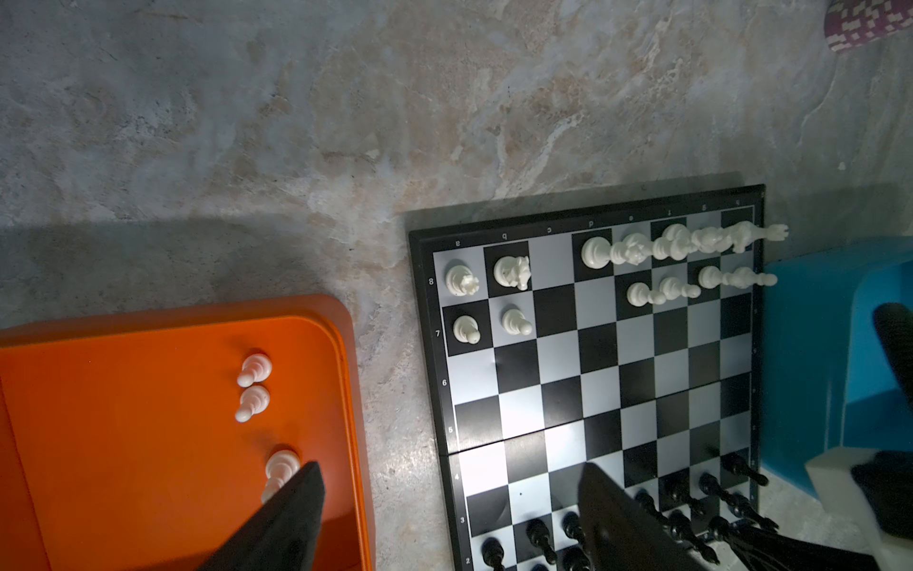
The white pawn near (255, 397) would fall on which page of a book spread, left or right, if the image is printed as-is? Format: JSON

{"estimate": "left"}

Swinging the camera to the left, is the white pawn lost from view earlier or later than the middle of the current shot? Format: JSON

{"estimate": "later"}

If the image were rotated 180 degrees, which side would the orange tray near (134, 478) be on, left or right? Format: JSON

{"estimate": "right"}

